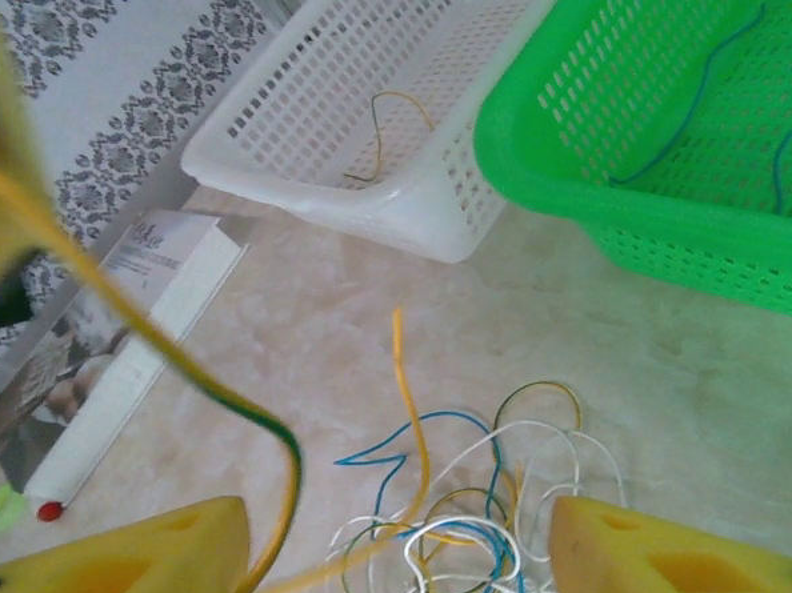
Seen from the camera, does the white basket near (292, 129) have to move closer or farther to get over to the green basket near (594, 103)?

Closer

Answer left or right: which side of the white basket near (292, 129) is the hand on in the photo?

Right

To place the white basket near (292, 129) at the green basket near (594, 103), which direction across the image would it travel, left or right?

Right

